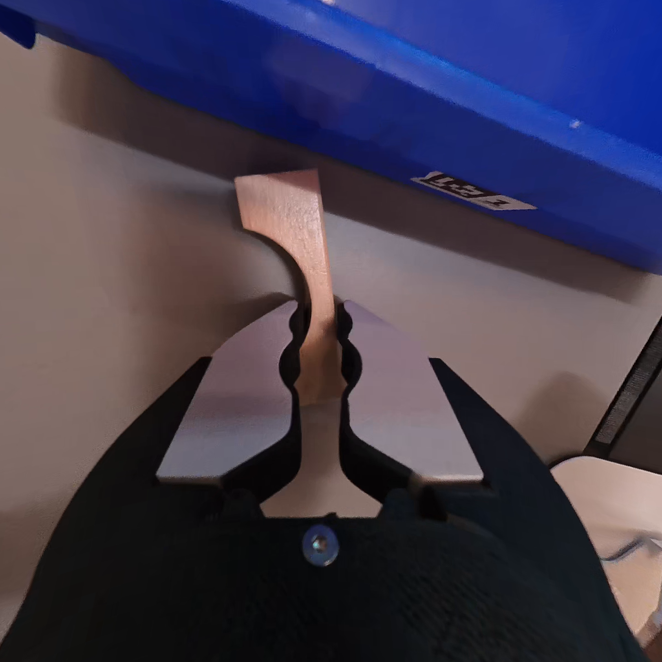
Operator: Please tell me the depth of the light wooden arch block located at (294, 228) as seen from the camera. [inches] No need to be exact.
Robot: 5 in
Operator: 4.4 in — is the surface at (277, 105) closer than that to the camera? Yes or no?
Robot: yes
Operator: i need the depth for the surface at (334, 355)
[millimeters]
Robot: 136 mm
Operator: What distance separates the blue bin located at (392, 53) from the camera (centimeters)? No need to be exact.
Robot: 4 cm
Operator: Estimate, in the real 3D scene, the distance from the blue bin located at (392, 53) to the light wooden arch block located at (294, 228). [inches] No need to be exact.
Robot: 3 in
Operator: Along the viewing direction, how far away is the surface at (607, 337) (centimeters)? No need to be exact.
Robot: 19 cm
